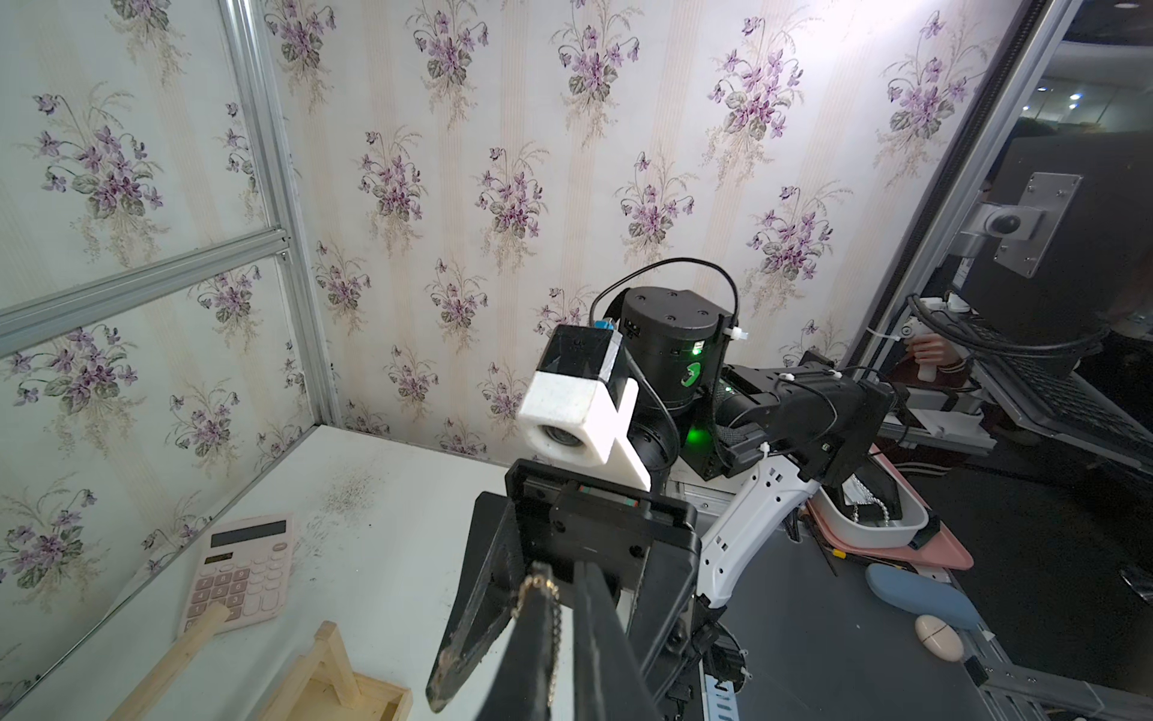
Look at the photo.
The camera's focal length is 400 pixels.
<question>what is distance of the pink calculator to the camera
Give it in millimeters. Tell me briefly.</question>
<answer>Looks like 596 mm.</answer>
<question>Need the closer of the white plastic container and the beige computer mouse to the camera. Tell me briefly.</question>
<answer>The beige computer mouse is nearer.</answer>
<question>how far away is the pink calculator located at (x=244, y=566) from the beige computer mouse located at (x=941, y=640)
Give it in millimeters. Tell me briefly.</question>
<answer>It comes to 1065 mm.</answer>
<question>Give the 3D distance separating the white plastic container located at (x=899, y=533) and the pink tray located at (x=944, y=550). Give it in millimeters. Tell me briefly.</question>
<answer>Around 123 mm, point to point.</answer>
